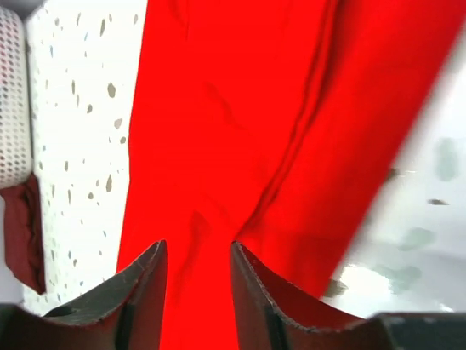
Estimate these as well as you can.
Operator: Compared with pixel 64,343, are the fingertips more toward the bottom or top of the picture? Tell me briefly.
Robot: The fingertips are nearer the top of the picture than pixel 64,343.
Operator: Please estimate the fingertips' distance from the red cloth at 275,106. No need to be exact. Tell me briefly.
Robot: Something like 9 centimeters.
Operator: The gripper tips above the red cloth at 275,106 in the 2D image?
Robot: No.
